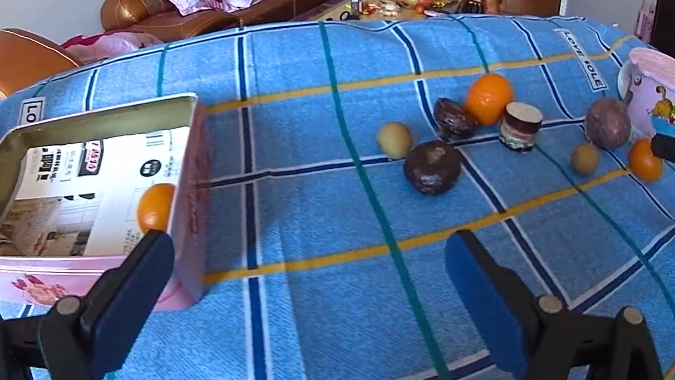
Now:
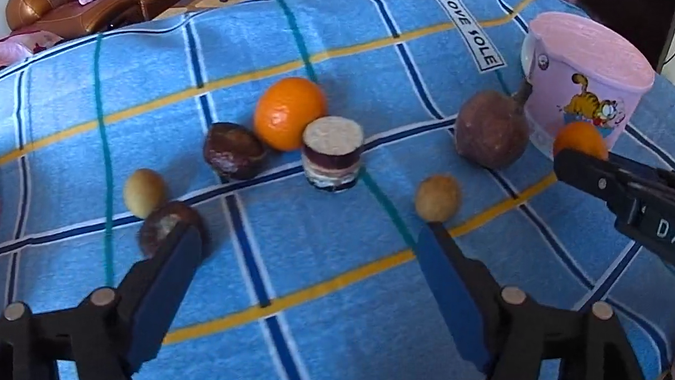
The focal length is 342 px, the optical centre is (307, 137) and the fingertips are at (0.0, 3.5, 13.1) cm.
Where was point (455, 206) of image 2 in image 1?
[595, 166]
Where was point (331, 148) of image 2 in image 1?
[528, 118]
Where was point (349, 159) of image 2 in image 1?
[537, 127]
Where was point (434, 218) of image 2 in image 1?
[585, 170]
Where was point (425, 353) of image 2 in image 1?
[599, 241]
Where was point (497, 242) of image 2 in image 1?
[621, 189]
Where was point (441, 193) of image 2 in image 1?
[587, 156]
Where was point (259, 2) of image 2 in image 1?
[446, 21]
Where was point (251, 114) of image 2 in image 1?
[459, 97]
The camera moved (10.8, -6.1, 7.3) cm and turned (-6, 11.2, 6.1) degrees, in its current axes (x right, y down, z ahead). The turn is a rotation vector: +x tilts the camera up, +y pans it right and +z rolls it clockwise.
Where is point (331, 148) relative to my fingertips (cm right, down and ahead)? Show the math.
In image 1: (528, 118)
Lens distortion: too large to triangulate
Depth by eye ~ 17.8 cm
Right of the camera = (x - centre x) * depth / focal length = (331 - 307) * 17.8 / 342 = 1.2 cm
Down from the camera = (y - centre y) * depth / focal length = (148 - 137) * 17.8 / 342 = 0.6 cm
Offset = (right, down, depth) - fingertips = (1.2, 0.6, 17.8) - (0.0, 3.5, 13.1) = (1.2, -2.9, 4.7) cm
Between the fingers? no
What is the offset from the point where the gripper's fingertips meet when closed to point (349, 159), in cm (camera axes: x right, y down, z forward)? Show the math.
In image 1: (537, 127)
Lens distortion: too large to triangulate
Depth by eye ~ 17.9 cm
Right of the camera = (x - centre x) * depth / focal length = (349 - 307) * 17.9 / 342 = 2.2 cm
Down from the camera = (y - centre y) * depth / focal length = (159 - 137) * 17.9 / 342 = 1.2 cm
Offset = (right, down, depth) - fingertips = (2.2, 1.2, 17.9) - (0.0, 3.5, 13.1) = (2.2, -2.3, 4.8) cm
Between the fingers? no
